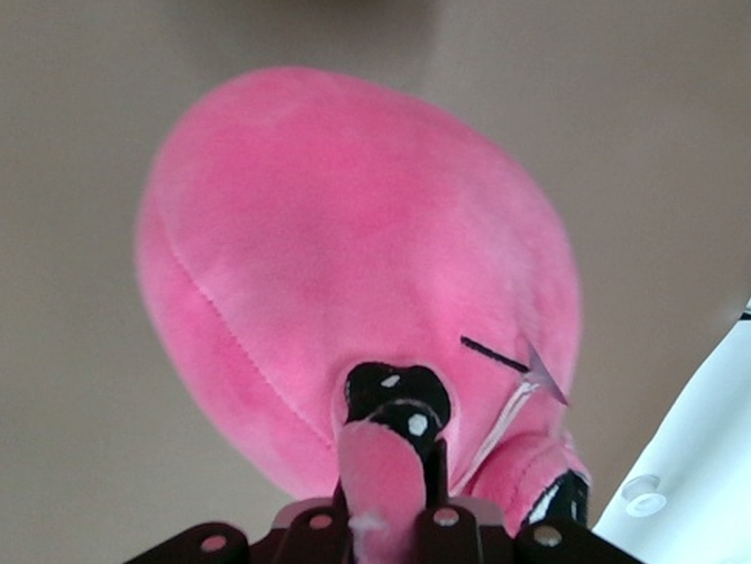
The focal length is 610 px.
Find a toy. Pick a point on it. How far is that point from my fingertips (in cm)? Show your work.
Where the fingertips would meet: pixel (398, 471), depth ≈ 16.4 cm
Toy: pixel (359, 272), depth ≈ 18.6 cm
Ahead = object depth − fingertip depth = 18.6 − 16.4 = 2.2 cm
Right of the fingertips ≈ -1.3 cm
Down from the fingertips ≈ -5.3 cm
Total distance = √(ahead² + right² + down²) = √(2.2² + (-1.3)² + (-5.3)²) = 5.9 cm
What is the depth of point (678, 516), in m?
0.93
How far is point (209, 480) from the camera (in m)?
0.70
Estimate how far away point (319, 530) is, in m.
0.11
